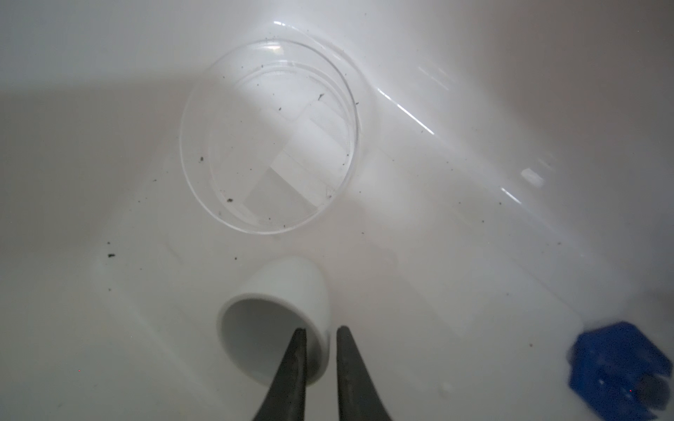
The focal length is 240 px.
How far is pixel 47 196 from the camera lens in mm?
150

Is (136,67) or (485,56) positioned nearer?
(485,56)

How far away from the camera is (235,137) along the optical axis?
0.443ft

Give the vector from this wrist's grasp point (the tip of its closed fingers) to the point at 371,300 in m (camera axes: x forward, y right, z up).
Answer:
(0.028, 0.027, 0.005)

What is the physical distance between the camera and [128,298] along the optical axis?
137 millimetres

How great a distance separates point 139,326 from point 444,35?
22.5 cm

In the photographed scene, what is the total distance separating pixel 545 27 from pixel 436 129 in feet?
0.224

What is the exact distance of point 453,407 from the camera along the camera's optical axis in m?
0.115

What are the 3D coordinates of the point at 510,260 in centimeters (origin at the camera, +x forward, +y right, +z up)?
(11.5, 9.4, -2.5)

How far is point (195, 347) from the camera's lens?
131mm

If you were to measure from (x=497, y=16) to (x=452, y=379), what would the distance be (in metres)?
0.172

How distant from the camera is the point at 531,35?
0.380ft

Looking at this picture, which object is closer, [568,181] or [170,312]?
[568,181]

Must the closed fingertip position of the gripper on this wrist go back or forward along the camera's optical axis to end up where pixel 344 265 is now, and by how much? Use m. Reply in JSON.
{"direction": "forward", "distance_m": 0.031}

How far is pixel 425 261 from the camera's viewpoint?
4.73 inches

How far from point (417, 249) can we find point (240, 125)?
0.381 feet

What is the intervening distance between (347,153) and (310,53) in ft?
0.186

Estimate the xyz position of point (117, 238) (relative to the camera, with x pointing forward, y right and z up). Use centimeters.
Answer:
(14.0, -12.1, -1.8)

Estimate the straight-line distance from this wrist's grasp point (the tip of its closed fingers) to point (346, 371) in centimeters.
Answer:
2.7

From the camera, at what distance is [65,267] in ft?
0.481

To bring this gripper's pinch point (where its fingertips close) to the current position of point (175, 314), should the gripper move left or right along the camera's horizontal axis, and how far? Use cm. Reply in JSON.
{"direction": "left", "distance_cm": 8.1}

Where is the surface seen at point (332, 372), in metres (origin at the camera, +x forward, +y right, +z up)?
(0.122, 0.006, -0.081)

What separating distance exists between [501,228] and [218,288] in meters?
0.150

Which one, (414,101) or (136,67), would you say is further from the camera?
(136,67)

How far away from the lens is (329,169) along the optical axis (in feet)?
0.419
